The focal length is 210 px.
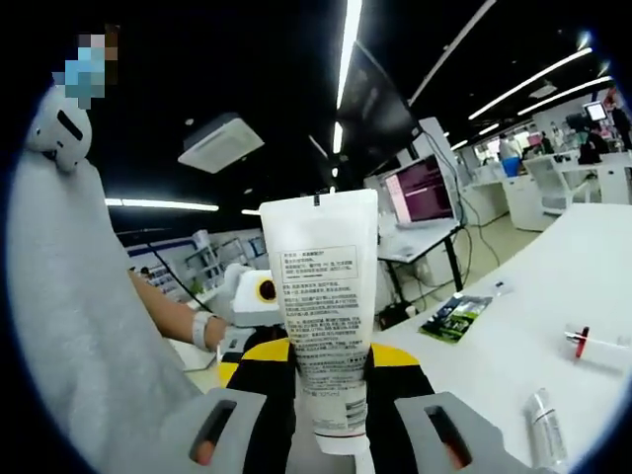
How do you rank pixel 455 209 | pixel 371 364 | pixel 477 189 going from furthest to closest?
pixel 477 189 > pixel 455 209 > pixel 371 364

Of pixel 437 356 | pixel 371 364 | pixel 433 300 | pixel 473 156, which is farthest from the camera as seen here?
pixel 473 156

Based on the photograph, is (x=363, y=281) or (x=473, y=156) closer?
(x=363, y=281)

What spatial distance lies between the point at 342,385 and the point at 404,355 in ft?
0.134

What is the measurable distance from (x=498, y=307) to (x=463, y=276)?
188.1 cm

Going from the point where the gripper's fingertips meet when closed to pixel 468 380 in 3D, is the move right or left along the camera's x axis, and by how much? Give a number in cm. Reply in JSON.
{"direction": "right", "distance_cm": 19.6}

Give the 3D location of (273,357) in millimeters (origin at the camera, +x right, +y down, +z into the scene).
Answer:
(-25, 50, 83)

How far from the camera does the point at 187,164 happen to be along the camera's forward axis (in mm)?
2080

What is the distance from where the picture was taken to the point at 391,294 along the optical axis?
1867mm

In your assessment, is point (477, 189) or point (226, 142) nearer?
point (226, 142)

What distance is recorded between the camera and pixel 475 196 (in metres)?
2.800

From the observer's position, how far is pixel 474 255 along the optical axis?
2.118 meters

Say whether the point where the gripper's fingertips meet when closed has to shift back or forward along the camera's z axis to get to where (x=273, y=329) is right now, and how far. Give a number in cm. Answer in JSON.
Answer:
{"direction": "forward", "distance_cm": 8.5}

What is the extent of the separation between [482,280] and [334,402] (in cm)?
52.5

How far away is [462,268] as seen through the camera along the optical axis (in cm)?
200.0

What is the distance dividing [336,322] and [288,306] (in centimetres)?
2.4

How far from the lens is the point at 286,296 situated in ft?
0.307

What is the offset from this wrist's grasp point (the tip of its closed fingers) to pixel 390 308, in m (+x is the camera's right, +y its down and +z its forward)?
(0.532, 0.484, 1.623)

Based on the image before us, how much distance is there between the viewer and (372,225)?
0.293 ft

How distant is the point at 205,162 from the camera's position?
2.282 meters

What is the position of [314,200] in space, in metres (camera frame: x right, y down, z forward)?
(-0.006, -0.020, 0.090)

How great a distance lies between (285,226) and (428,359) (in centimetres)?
35.7

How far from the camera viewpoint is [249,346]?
0.583ft

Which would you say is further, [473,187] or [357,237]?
[473,187]

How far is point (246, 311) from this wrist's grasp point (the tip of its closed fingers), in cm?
12.1

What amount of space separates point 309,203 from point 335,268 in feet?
0.099

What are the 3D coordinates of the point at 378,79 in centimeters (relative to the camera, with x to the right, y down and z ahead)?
(13.6, -46.5, 42.8)
